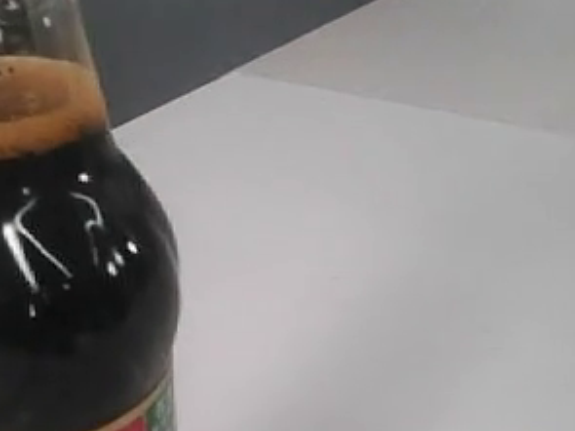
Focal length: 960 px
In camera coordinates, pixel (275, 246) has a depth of 20in.
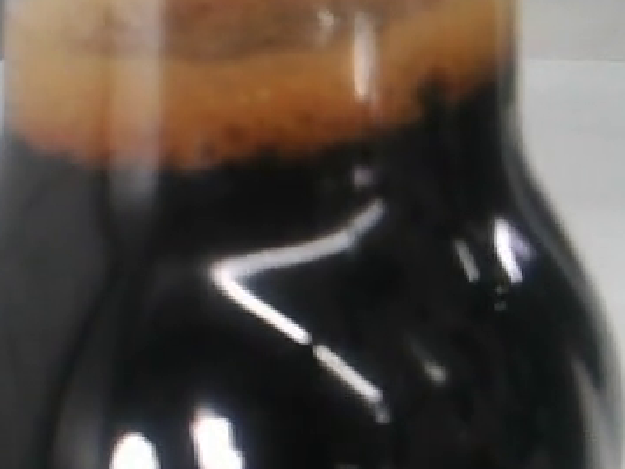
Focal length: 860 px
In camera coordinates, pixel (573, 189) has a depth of 17in.
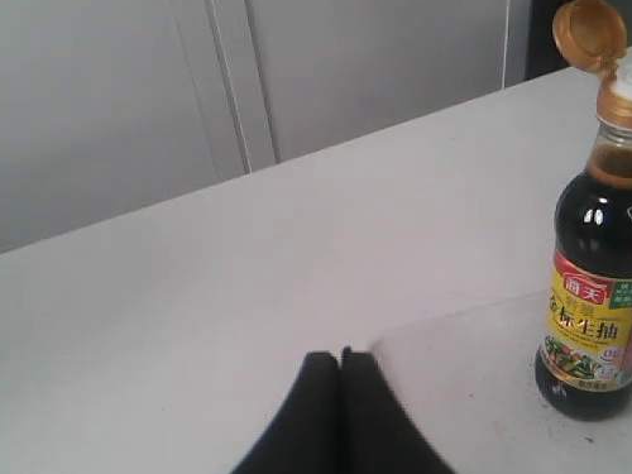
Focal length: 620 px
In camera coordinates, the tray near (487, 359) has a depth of 19in.
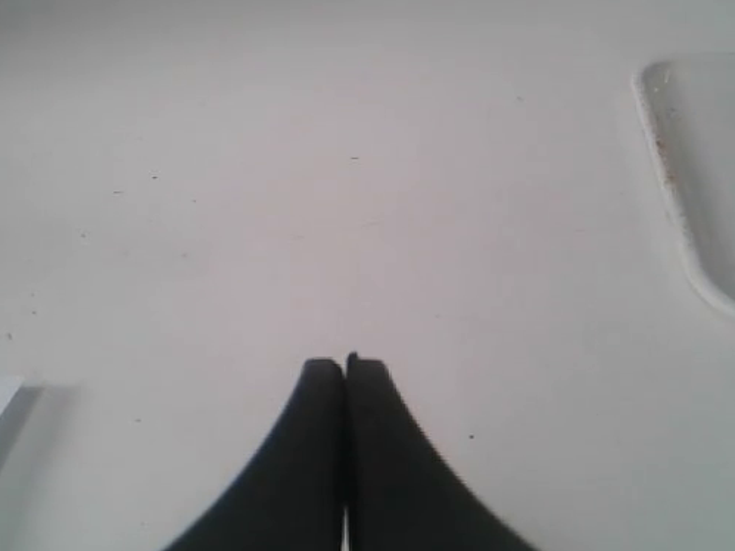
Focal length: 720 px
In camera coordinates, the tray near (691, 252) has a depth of 12in.
